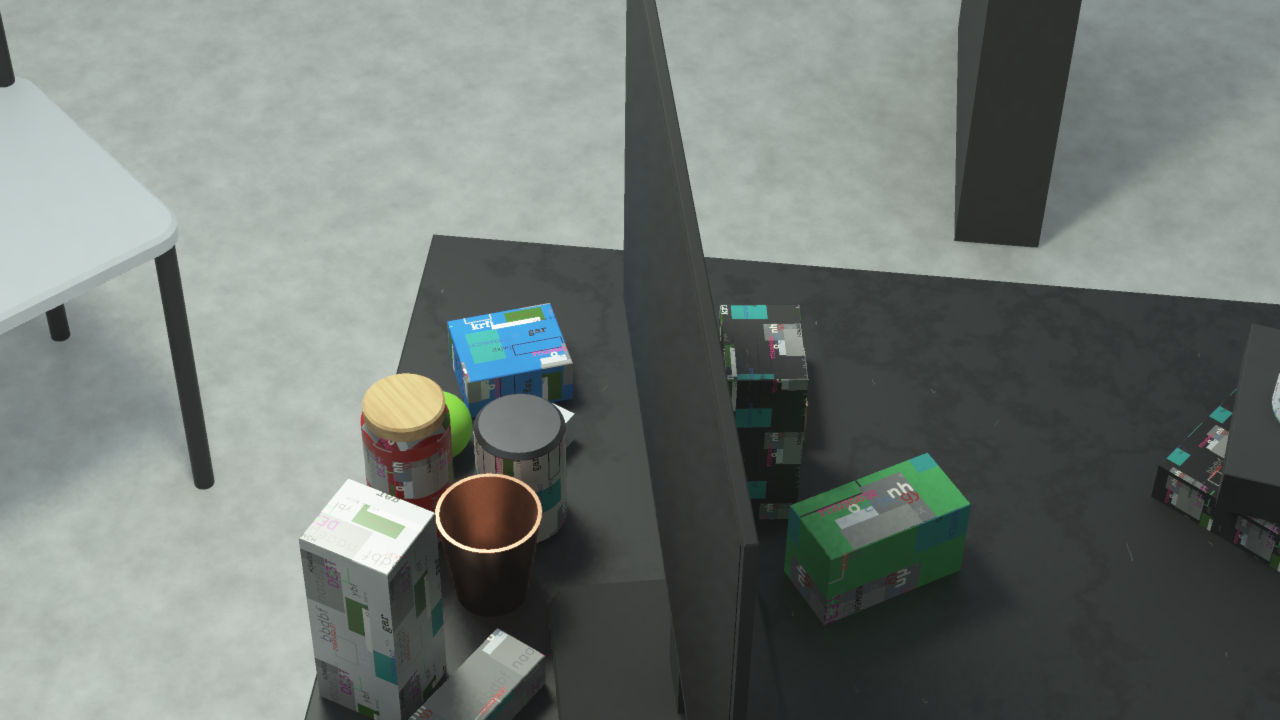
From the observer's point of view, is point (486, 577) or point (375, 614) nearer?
point (375, 614)

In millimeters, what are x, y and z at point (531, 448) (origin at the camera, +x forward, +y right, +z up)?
(1838, -86, -70)

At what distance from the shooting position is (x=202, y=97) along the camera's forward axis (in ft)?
12.379

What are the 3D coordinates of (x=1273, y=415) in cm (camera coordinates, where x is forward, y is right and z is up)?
(191.4, 52.3, -4.6)

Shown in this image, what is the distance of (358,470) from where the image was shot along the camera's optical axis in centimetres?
318.1

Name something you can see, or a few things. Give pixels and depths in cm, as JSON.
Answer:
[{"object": "cup", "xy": [489, 526], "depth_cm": 187.0}]

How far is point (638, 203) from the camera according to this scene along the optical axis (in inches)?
67.52

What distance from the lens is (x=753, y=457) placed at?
1.881 meters

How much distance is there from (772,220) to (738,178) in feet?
0.367

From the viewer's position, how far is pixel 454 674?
5.804 ft

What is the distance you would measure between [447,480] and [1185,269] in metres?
1.919

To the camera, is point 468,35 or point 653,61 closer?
point 653,61

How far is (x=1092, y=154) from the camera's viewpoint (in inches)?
145.57

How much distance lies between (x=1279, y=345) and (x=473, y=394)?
2.264 feet

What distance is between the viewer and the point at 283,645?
2.960 meters

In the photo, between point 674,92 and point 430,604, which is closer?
point 430,604

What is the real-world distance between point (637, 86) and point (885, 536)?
416mm

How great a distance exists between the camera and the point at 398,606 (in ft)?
5.521
